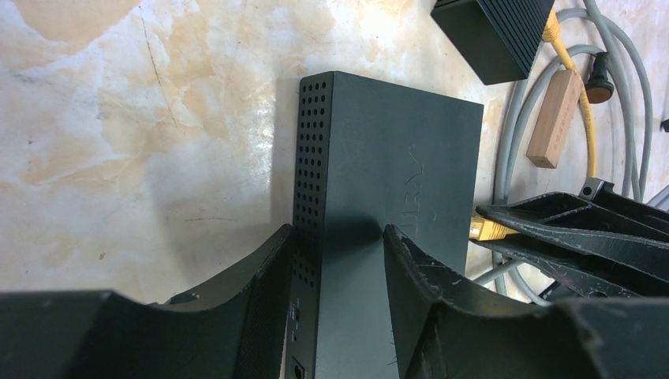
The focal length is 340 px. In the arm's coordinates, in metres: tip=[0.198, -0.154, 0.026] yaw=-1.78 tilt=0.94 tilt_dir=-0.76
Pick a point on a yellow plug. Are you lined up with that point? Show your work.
Yellow plug: at (486, 230)
Going straight down, the gripper lands at: (340, 233)
Offset right in the image ≈ 0.107 m
Offset up in the image ≈ -0.012 m
Image right, in the arm's axes = (cos(yaw), sin(yaw)) = (cos(-1.78), sin(-1.78)) = (-0.208, -0.978)
Image up, in the arm's axes = (-sin(yaw), cos(yaw)) = (0.978, -0.208)
Move = offset right * image right + offset up * image up = 0.107 * (-0.208, -0.978) + (-0.012) * (0.978, -0.208) = (-0.034, -0.102) m
New position = tip + move = (0.198, -0.154) + (-0.034, -0.102) = (0.164, -0.256) m
Distance to move = sqrt((-0.034)^2 + (-0.102)^2) = 0.108 m
Lined up (within 0.02 m)? 0.108 >= 0.02, so no
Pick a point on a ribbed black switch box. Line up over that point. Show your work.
Ribbed black switch box: at (493, 28)
Going straight down, the gripper lands at: (340, 233)
Offset right in the image ≈ 0.087 m
Offset up in the image ≈ 0.100 m
Image right, in the arm's axes = (cos(yaw), sin(yaw)) = (cos(-1.78), sin(-1.78)) = (-0.208, -0.978)
Image up, in the arm's axes = (-sin(yaw), cos(yaw)) = (0.978, -0.208)
Move = offset right * image right + offset up * image up = 0.087 * (-0.208, -0.978) + 0.100 * (0.978, -0.208) = (0.080, -0.106) m
New position = tip + move = (0.198, -0.154) + (0.080, -0.106) = (0.278, -0.260) m
Distance to move = sqrt(0.080^2 + (-0.106)^2) = 0.133 m
Lined up already (within 0.02 m)? 0.133 >= 0.02, so no
